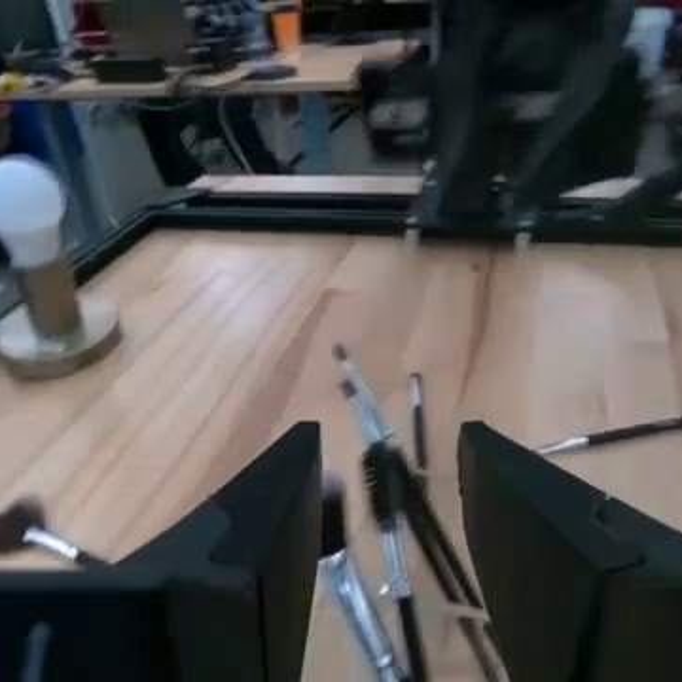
Is the leaning brushes at column 387, row 512 less than 200 mm from the gripper's fingertips?
1. No 2. Yes
2. Yes
